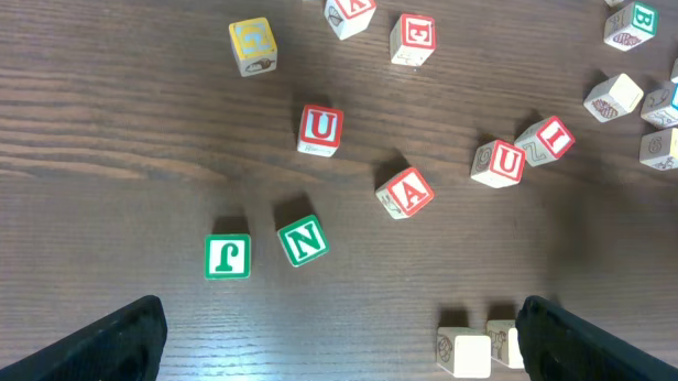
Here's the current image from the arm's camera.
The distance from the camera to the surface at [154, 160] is 0.273 m.
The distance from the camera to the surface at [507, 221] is 0.326 m.
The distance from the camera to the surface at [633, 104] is 0.336 m.
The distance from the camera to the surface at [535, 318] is 0.088 m.
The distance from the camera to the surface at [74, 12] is 0.277 m.
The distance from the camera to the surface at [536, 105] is 0.351 m.
